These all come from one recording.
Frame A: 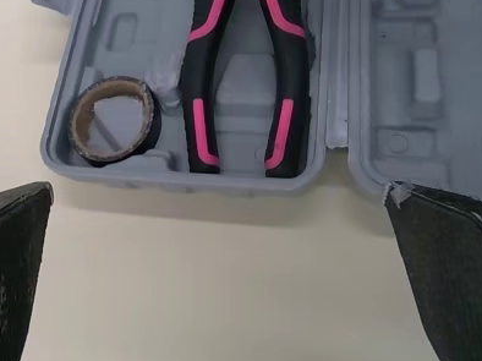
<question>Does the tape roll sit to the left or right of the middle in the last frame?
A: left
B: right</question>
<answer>A</answer>
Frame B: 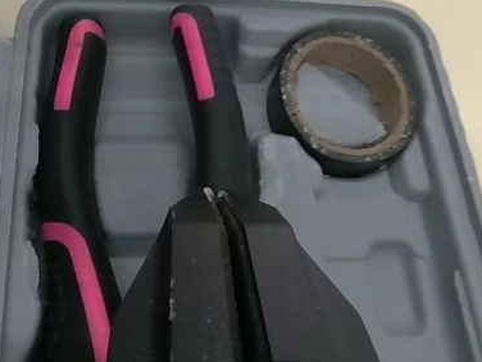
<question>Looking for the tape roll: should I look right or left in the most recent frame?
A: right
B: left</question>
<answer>A</answer>
